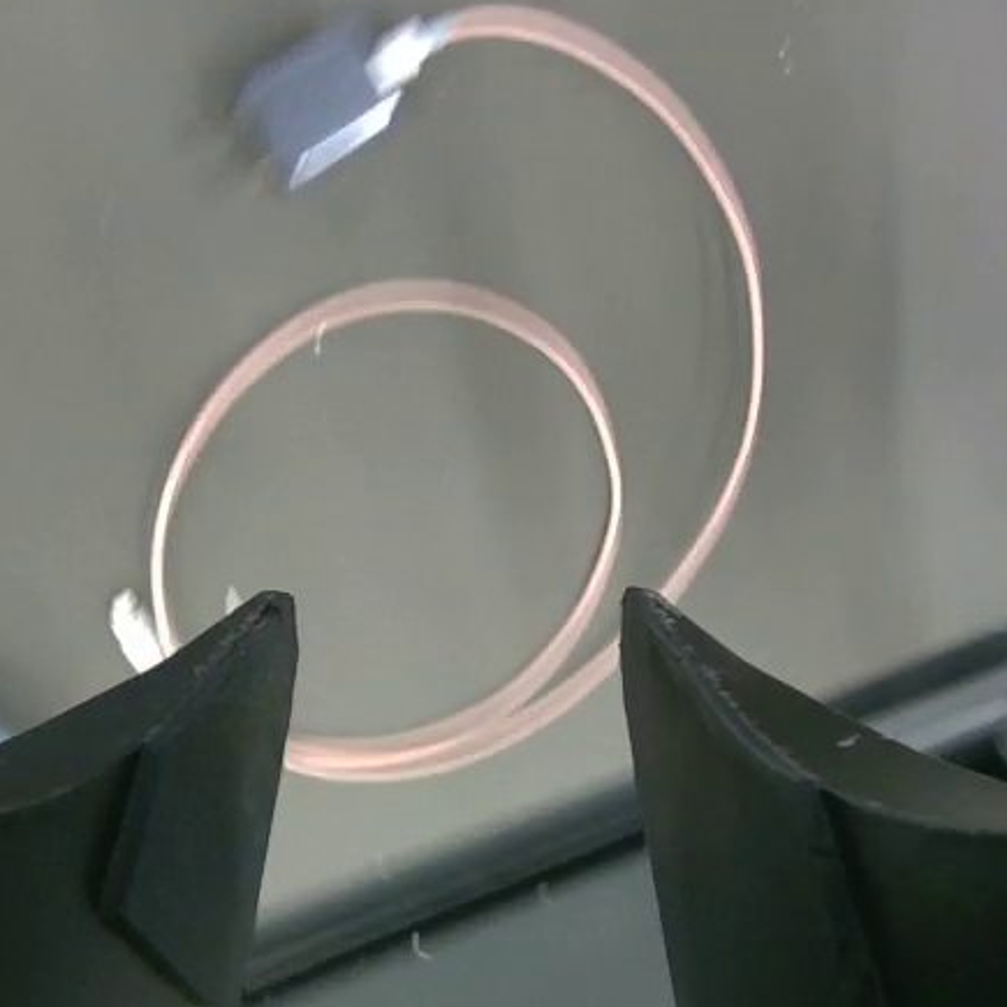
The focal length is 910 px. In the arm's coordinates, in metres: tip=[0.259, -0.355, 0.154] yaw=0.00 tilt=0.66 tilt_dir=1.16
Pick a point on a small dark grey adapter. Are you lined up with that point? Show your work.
Small dark grey adapter: pixel (318, 98)
Going straight down, the gripper lands at: (327, 445)
Error right in the picture ≈ 0.002 m
Error up in the picture ≈ 0.098 m
Picture right, in the arm's axes = (cos(yaw), sin(yaw)) = (cos(0.00), sin(0.00)) = (1.000, 0.000)
Picture up, in the arm's axes = (-sin(yaw), cos(yaw)) = (0.000, 1.000)
Move = error right × picture right + error up × picture up = 0.002 × (1.000, 0.000) + 0.098 × (0.000, 1.000) = (0.002, 0.098) m
New position = tip + move = (0.259, -0.355) + (0.002, 0.098) = (0.261, -0.257) m
Distance to move = √(0.002² + 0.098²) = 0.098 m
Lined up (within 0.02 m)? 0.098 ≥ 0.02, so no
